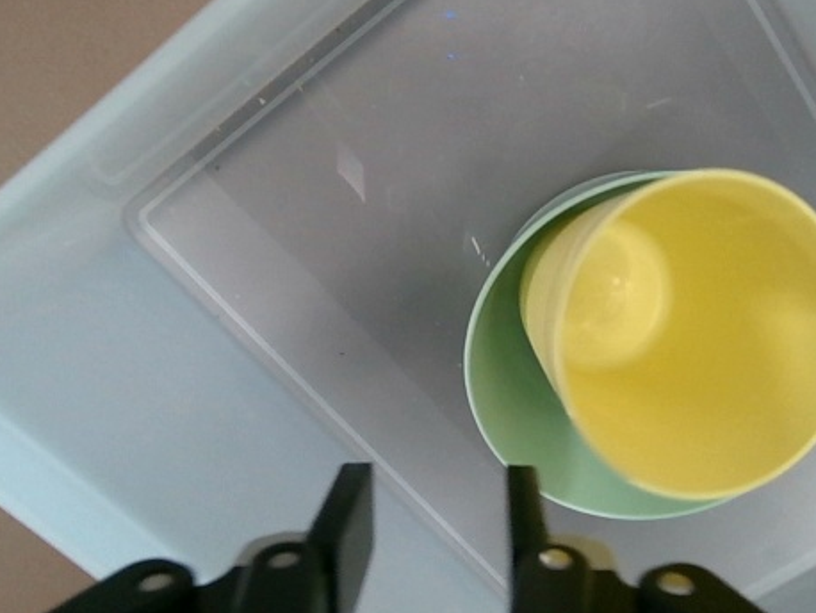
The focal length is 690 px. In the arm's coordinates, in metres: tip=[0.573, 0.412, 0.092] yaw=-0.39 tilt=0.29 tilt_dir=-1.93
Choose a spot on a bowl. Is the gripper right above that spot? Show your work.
Bowl: at (512, 398)
Where the gripper would land: (450, 314)
Gap right in the picture ≈ 0.021 m
Gap up in the picture ≈ -0.020 m
Picture right, in the arm's axes = (cos(yaw), sin(yaw)) = (cos(-0.39), sin(-0.39)) = (0.925, -0.380)
Picture up, in the arm's axes = (-sin(yaw), cos(yaw)) = (0.380, 0.925)
Move = gap right × picture right + gap up × picture up = 0.021 × (0.925, -0.380) + (-0.020) × (0.380, 0.925) = (0.012, -0.026) m
Target = tip + move = (0.573, 0.412) + (0.012, -0.026) = (0.585, 0.386) m
Length of the move = √(0.012² + (-0.026)²) = 0.029 m
Lined up (within 0.02 m)? 0.029 ≥ 0.02, so no
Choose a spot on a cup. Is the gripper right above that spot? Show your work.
Cup: at (708, 344)
Where the gripper would land: (450, 314)
Gap right in the picture ≈ 0.087 m
Gap up in the picture ≈ 0.000 m
Picture right, in the arm's axes = (cos(yaw), sin(yaw)) = (cos(-0.39), sin(-0.39)) = (0.925, -0.380)
Picture up, in the arm's axes = (-sin(yaw), cos(yaw)) = (0.380, 0.925)
Move = gap right × picture right + gap up × picture up = 0.087 × (0.925, -0.380) + 0.000 × (0.380, 0.925) = (0.080, -0.033) m
Target = tip + move = (0.573, 0.412) + (0.080, -0.033) = (0.653, 0.379) m
Length of the move = √(0.080² + (-0.033)²) = 0.087 m
Lined up (within 0.02 m)? 0.087 ≥ 0.02, so no
